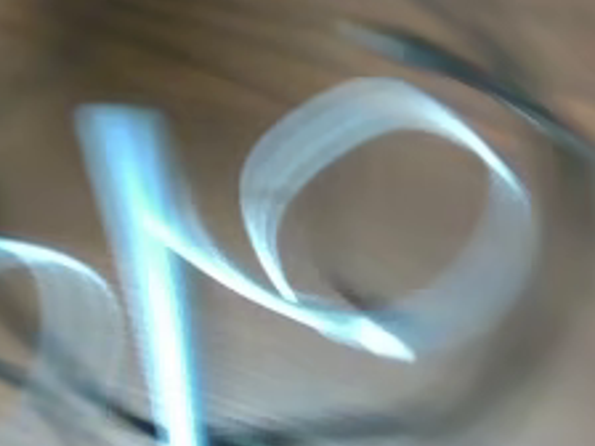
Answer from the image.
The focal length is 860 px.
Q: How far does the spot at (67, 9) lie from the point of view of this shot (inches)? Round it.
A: 16
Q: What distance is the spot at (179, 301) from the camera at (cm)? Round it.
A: 37
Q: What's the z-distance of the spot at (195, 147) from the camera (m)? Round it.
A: 0.38
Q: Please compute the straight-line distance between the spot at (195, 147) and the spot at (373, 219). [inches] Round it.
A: 3
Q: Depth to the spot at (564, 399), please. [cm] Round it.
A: 33
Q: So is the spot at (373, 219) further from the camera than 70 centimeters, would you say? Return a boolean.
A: False
